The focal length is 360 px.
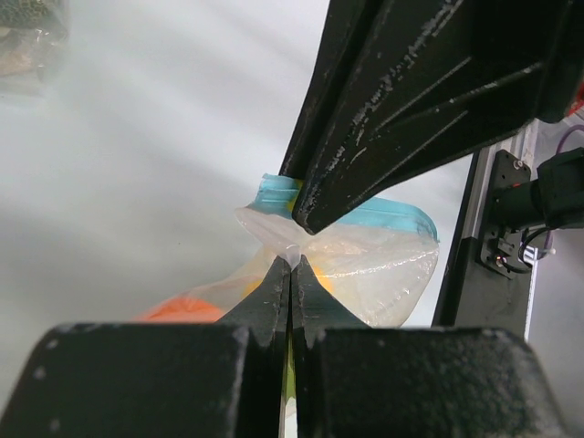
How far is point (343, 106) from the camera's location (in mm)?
106

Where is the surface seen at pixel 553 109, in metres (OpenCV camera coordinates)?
(0.086, -0.037, 0.117)

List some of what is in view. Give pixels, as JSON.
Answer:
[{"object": "light-blue zip strip", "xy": [388, 213]}]

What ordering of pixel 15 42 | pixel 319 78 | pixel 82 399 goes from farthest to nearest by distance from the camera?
pixel 15 42, pixel 319 78, pixel 82 399

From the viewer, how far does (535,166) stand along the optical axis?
0.589 m

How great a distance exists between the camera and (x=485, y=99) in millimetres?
120

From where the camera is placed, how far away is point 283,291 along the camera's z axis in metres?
0.103

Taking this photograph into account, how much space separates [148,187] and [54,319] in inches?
5.69

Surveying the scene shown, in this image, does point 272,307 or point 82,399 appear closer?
point 82,399

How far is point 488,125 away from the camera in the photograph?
0.123 metres

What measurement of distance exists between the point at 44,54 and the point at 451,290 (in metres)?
0.521

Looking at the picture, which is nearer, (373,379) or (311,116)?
(373,379)

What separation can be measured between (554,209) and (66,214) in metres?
0.535

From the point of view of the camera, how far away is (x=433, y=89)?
0.116 meters

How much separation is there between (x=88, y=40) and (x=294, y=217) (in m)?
0.372

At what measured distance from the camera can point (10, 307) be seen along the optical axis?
297 mm

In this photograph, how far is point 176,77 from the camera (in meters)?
0.398

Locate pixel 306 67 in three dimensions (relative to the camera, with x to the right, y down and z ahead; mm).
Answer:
(14, -203, 468)
